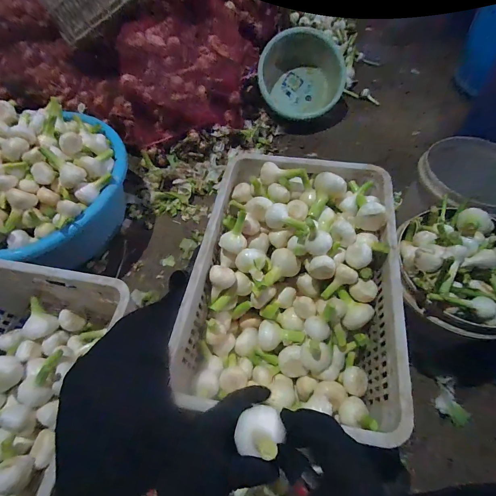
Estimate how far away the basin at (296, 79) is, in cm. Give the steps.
Opposite edges: (301, 27), (301, 120)
Actual size ≈ 37.5 cm
Size in pixels = 120 - 27 = 93 px
Focal length ≈ 290 px
Distance = focal length * actual size / size in pixels = 290 * 37.5 / 93 = 116.9 cm
